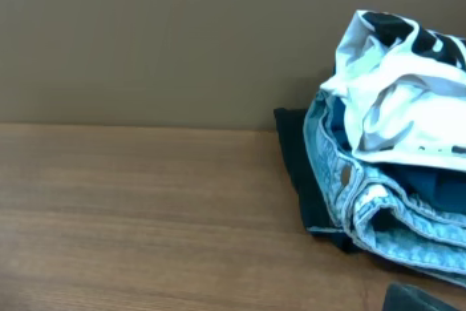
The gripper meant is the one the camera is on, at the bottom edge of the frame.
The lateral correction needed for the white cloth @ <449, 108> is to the right.
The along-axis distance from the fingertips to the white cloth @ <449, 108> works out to 25.7 centimeters.
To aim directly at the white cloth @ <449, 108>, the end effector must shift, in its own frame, down.
